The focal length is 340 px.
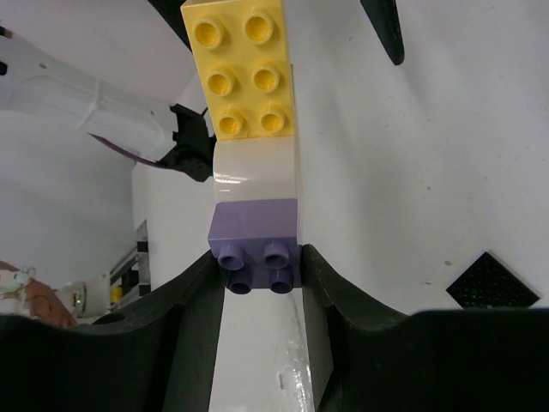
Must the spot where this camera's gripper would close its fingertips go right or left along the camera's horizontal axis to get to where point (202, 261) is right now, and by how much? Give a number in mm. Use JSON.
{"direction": "left", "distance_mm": 22}

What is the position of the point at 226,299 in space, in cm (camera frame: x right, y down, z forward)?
(-8.3, 15.3, 56.9)

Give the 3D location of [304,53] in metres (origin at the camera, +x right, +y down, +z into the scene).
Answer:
(0.041, -0.219, 0.478)

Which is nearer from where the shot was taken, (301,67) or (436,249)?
(436,249)

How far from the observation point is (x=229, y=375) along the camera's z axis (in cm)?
54.3

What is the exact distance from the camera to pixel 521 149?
26.2 cm

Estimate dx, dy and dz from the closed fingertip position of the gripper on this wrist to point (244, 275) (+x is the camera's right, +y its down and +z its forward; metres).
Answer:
(-0.007, 0.006, -0.020)

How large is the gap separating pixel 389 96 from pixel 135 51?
1.791ft

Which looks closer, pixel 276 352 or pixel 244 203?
pixel 244 203

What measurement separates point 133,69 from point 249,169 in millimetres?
713

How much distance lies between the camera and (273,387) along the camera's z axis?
0.457 m

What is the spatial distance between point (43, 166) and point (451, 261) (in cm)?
126.1

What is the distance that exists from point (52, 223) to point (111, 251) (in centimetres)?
34.1

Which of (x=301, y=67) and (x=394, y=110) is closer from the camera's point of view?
(x=394, y=110)

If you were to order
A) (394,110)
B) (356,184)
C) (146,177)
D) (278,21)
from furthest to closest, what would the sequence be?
(146,177) > (356,184) > (394,110) > (278,21)

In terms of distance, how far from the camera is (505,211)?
26.6 cm

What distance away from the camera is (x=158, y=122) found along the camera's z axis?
426 millimetres

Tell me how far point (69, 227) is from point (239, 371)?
122.8 cm

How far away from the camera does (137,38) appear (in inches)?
25.51

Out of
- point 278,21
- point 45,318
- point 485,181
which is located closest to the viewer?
point 278,21

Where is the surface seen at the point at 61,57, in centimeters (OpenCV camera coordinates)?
(-42.1, -29.7, 65.6)

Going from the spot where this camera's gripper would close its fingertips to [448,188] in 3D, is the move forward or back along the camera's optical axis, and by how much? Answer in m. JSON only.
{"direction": "forward", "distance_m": 0.154}

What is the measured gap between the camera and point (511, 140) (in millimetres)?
268

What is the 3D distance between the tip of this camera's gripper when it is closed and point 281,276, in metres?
0.025

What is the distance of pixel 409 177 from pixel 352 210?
0.251ft

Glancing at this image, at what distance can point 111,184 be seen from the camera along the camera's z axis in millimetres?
1291

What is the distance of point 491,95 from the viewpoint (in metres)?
0.282
